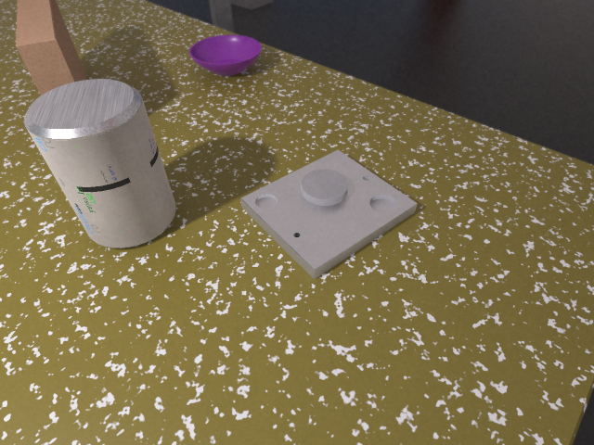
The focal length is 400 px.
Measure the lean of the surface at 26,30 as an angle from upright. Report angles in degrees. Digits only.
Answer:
90
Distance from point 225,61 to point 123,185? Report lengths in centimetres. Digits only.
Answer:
33
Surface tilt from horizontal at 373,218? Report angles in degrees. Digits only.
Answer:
0
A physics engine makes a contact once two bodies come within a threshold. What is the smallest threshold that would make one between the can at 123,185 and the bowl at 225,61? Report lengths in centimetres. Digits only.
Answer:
20
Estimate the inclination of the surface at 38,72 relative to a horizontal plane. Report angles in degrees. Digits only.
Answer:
90
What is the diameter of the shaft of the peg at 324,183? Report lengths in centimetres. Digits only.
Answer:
4
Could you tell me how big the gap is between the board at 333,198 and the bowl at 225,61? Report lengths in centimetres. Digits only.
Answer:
19
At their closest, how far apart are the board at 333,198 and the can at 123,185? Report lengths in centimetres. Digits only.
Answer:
6
